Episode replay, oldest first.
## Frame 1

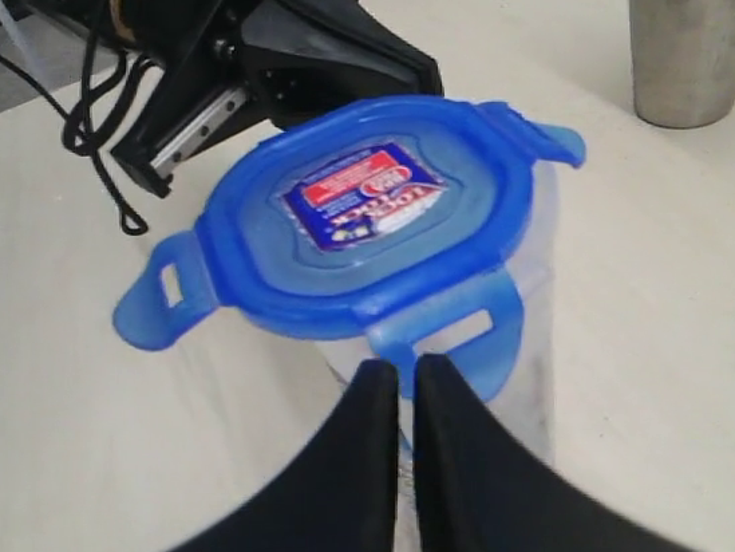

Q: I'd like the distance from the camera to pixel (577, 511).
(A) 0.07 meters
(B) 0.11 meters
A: A
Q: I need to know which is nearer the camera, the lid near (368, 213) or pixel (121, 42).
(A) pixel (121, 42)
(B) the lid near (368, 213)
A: B
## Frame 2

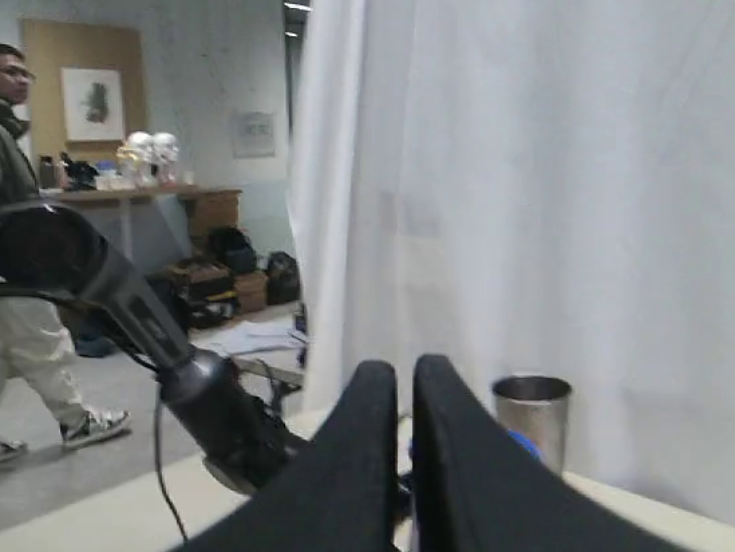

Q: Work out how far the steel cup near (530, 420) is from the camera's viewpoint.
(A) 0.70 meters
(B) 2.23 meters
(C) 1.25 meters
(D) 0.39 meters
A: A
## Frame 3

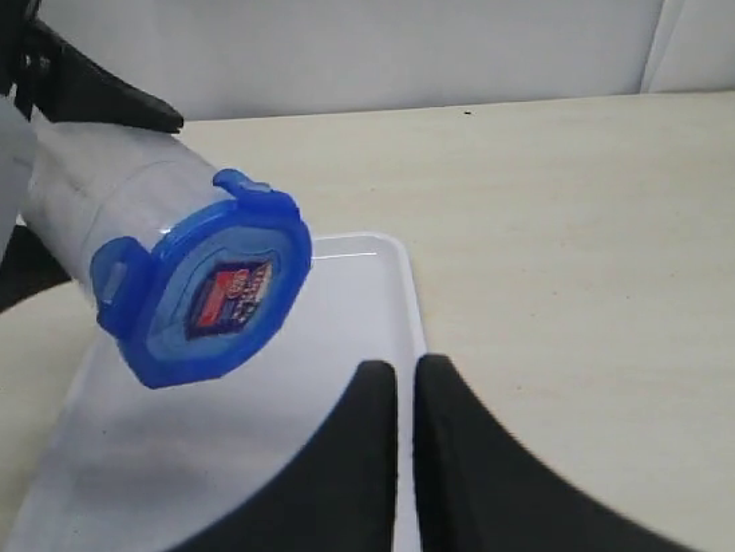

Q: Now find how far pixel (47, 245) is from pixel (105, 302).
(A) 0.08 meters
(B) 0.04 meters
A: B
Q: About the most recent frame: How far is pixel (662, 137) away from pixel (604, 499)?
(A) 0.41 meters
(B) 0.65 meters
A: A
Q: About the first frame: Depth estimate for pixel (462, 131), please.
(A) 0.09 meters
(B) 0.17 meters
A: B
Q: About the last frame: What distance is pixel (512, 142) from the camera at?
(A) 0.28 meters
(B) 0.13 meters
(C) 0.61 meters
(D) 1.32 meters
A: C
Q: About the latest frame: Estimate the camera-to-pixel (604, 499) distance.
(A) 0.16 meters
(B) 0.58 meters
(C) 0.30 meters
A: C
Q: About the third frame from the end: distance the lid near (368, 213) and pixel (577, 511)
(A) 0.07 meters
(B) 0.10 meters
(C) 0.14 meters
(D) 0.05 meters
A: B
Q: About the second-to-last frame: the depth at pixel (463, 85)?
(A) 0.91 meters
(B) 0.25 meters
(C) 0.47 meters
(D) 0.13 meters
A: A
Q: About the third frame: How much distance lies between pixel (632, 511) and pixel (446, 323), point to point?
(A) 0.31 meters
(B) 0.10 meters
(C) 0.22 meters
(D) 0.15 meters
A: D
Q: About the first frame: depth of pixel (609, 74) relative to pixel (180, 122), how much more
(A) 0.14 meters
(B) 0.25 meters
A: B
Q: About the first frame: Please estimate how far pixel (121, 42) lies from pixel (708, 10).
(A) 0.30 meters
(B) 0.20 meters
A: A
